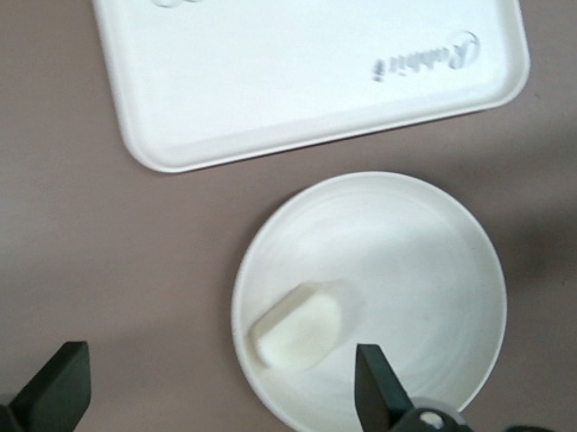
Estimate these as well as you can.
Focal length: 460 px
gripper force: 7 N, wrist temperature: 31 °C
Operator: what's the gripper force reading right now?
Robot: the gripper force is 7 N.
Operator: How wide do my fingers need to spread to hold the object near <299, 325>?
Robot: I'd say 7 centimeters.
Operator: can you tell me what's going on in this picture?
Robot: a robot gripper's black fingers are over a brownish surface with a white rectangular tray and a round white dish holding a small whitish block with a rounded end.
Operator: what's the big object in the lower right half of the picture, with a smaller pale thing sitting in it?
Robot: it's a round white plate or shallow bowl.
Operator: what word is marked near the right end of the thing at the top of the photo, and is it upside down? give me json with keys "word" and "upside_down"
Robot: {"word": "rabbit", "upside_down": true}
